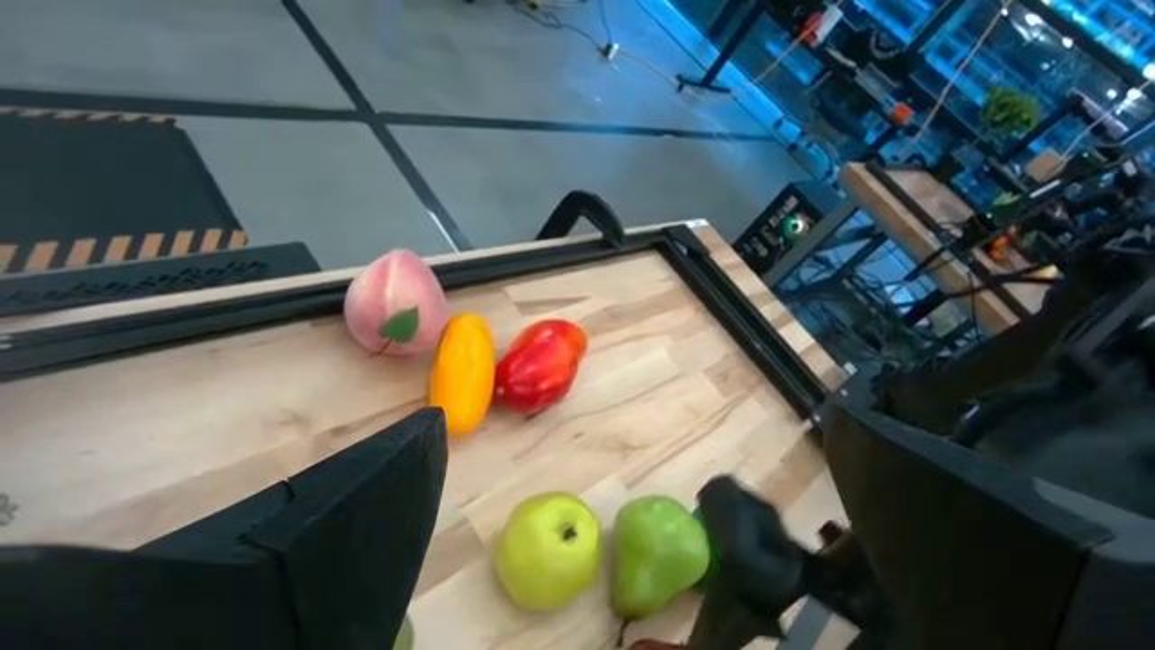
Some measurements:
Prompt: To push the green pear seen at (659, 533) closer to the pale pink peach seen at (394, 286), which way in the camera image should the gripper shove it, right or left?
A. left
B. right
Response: A. left

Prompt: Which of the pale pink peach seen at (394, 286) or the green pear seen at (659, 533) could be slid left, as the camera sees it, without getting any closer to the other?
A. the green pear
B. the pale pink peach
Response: B. the pale pink peach

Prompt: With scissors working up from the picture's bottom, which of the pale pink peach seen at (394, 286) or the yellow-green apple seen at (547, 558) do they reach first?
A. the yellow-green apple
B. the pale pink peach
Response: A. the yellow-green apple

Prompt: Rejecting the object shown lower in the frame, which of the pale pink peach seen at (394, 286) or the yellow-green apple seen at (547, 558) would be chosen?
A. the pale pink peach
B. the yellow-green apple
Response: A. the pale pink peach

